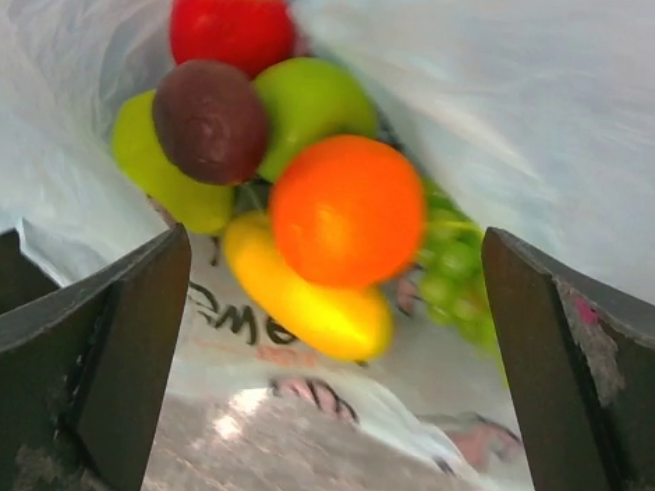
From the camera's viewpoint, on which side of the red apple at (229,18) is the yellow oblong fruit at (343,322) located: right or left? right
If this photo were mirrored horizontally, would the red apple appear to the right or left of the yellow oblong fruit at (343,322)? right
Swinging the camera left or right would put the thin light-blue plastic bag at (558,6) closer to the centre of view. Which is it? right
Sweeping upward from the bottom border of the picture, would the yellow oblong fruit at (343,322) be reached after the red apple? no
